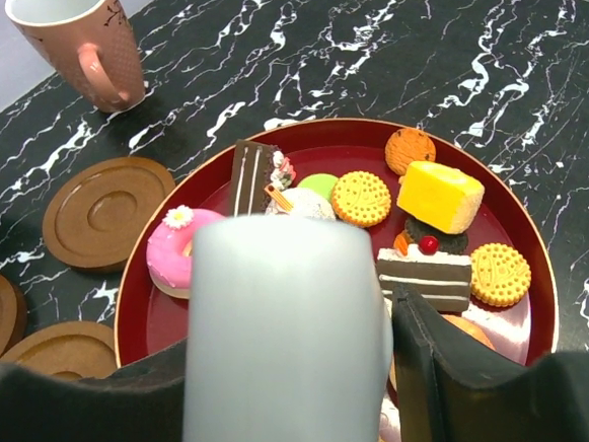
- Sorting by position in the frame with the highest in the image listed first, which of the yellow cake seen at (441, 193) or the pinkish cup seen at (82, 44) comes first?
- the pinkish cup
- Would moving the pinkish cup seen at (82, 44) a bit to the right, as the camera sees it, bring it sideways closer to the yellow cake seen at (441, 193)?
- yes
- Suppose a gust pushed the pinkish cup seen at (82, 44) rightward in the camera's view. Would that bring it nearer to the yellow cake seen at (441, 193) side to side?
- yes
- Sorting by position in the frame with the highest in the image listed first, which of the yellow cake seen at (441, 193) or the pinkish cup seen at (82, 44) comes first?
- the pinkish cup
